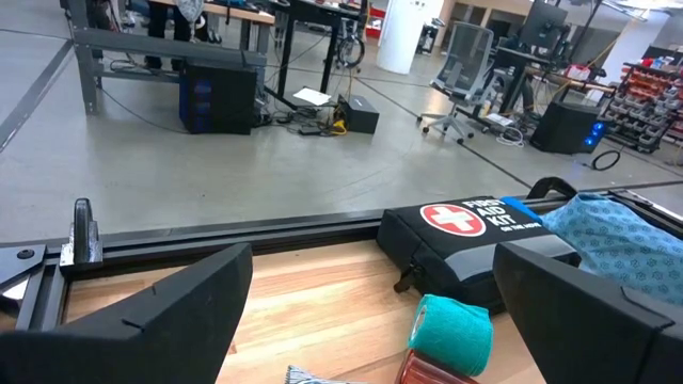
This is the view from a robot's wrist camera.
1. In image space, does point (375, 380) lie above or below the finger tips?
below
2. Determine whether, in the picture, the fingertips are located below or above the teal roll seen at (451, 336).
above
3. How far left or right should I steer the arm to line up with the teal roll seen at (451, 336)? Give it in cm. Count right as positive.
6.8
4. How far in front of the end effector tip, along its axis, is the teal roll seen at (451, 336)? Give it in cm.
10.4
